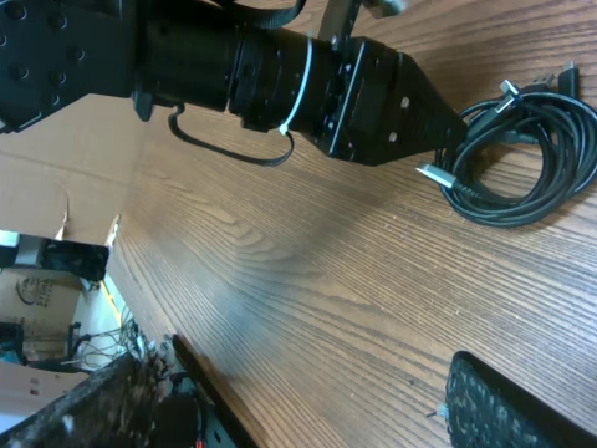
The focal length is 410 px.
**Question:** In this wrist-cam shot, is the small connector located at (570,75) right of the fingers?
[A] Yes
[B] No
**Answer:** [A] Yes

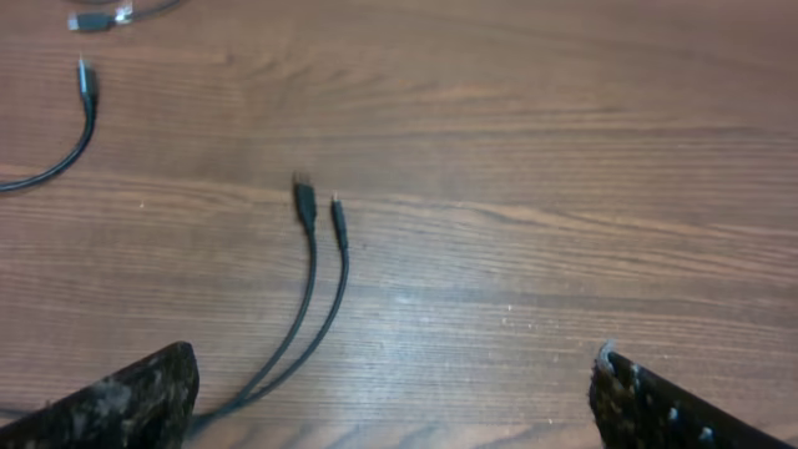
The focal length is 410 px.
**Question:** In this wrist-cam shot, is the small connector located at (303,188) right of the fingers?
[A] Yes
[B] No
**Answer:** [B] No

